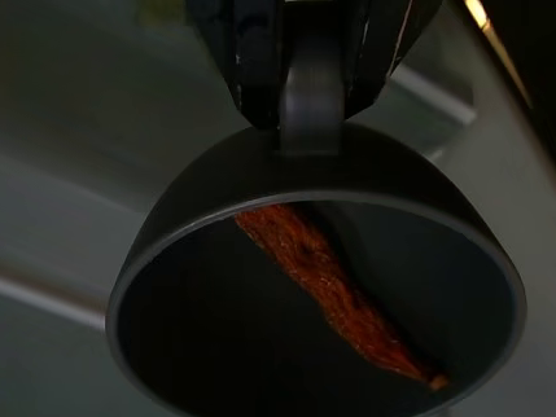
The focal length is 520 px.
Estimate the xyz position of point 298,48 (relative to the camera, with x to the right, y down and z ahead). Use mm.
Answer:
(3, -26, 83)

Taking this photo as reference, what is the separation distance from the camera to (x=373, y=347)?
0.484 feet

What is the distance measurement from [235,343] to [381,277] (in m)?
0.05

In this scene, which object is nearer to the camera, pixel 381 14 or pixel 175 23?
pixel 381 14

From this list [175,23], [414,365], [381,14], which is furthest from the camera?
[175,23]

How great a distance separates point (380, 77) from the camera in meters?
0.08

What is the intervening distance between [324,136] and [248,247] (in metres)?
0.08

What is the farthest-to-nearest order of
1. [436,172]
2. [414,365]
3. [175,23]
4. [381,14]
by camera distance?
[175,23], [414,365], [436,172], [381,14]

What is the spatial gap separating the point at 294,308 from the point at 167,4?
425mm

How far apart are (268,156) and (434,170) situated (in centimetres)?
3.3

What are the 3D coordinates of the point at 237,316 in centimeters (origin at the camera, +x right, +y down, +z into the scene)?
(-1.3, 3.5, 16.7)

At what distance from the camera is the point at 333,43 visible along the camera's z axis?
0.275ft

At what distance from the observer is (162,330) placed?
14.4 centimetres

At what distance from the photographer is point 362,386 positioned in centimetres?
15.3

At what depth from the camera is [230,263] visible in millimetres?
166

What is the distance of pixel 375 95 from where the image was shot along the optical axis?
86 millimetres

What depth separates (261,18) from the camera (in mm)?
72

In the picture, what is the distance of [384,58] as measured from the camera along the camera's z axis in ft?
0.26

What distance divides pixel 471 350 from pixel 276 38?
9.2 centimetres

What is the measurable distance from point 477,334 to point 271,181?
0.07m

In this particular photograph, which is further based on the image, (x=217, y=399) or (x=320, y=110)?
(x=217, y=399)

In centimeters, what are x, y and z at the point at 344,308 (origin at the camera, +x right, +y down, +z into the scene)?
(1.9, 2.9, 14.9)

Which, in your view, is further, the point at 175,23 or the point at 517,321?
the point at 175,23
